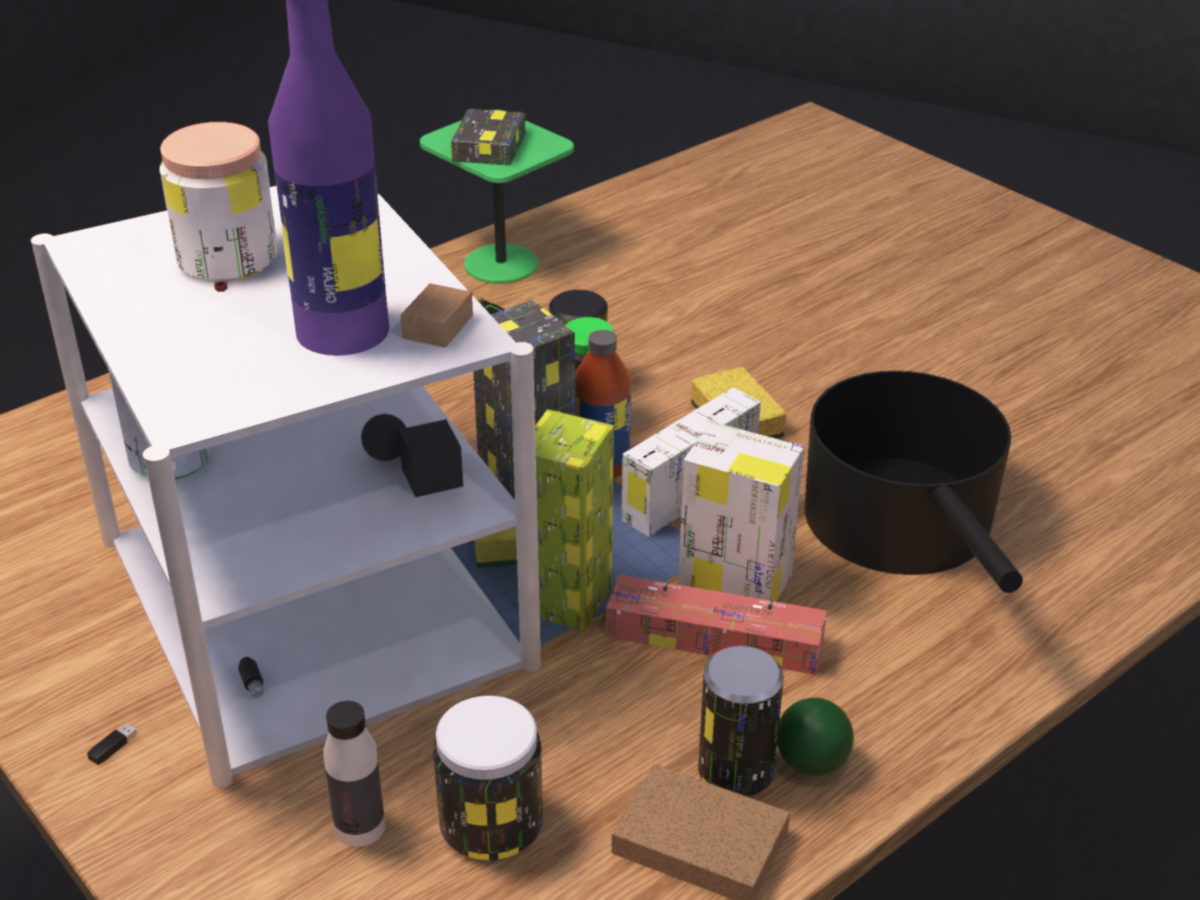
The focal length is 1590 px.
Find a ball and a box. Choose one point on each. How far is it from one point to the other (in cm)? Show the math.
Ball: at (382, 437), depth ≈ 141.1 cm
Box: at (714, 622), depth ≈ 147.5 cm
Offset across the image ≈ 34.5 cm
Depth offset = 147.5 − 141.1 = 6.4 cm
Straight-line distance = √(offset across the image² + depth offset²) = √(34.5² + 6.4²) = 35.1 cm
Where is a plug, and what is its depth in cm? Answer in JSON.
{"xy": [251, 676], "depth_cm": 143.4}
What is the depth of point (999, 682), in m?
1.468
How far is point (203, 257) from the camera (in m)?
1.339
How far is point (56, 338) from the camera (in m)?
1.470
